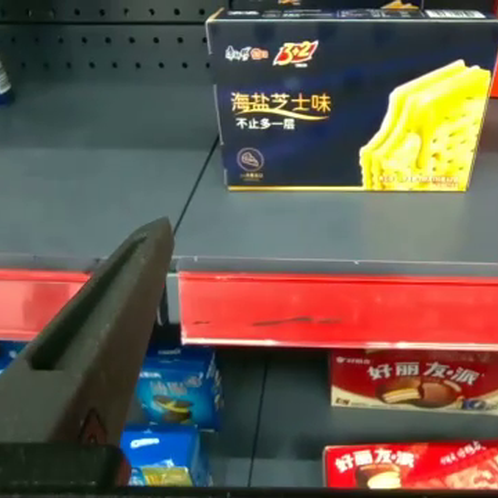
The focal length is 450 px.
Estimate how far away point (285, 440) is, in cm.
63.7
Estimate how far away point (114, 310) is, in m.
0.088
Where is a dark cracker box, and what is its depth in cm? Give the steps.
Location: (356, 100)
Edge pixels: (214, 94), (488, 96)
Size in pixels = sqrt((488 - 214)**2 + (96 - 94)**2) = 274 px
True size ~ 17.4 cm
Depth = focal length * true size / size in pixels = 450 * 17.4 / 274 = 28.6 cm
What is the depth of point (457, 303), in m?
0.259
